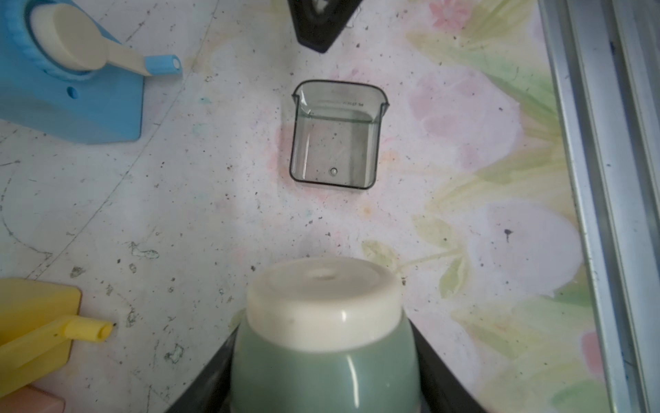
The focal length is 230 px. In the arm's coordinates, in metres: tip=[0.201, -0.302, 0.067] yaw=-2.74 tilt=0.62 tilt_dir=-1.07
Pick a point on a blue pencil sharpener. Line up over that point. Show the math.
Blue pencil sharpener: at (72, 78)
Going straight down, the gripper lands at: (332, 296)
Error right in the image ≈ -0.129 m
Error up in the image ≈ 0.112 m
Image right, in the arm's axes = (cos(yaw), sin(yaw)) = (cos(-2.74), sin(-2.74)) = (-0.920, -0.391)
Image up, in the arm's axes = (-sin(yaw), cos(yaw)) = (0.391, -0.920)
Move = error right * image right + error up * image up = -0.129 * (-0.920, -0.391) + 0.112 * (0.391, -0.920) = (0.162, -0.053) m
Target = tip + move = (0.201, -0.302) + (0.162, -0.053) = (0.363, -0.355) m
Distance to move = sqrt(0.162^2 + (-0.053)^2) = 0.170 m
Lined up to begin with (within 0.02 m)? 0.170 >= 0.02, so no
